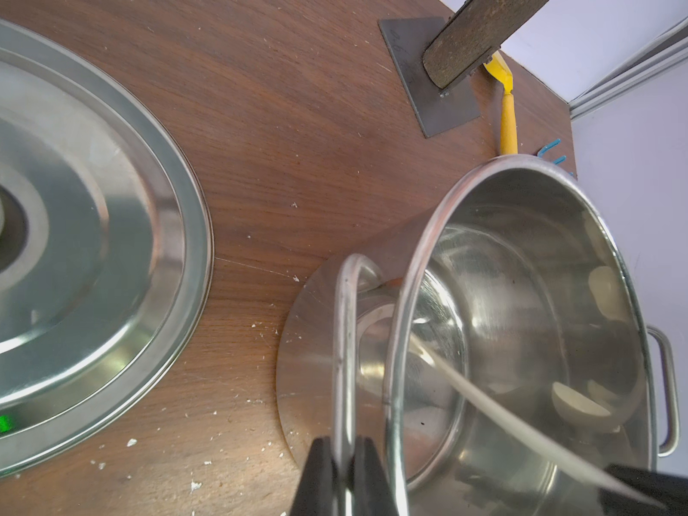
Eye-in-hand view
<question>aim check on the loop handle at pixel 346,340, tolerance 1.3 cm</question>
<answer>no</answer>
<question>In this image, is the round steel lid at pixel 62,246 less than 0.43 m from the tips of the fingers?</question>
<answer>yes</answer>
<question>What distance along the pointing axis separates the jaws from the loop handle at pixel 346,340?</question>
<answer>The loop handle at pixel 346,340 is 0.012 m ahead.</answer>
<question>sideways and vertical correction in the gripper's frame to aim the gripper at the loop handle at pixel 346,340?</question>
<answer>It's 0.002 m to the right and 0.027 m up.</answer>
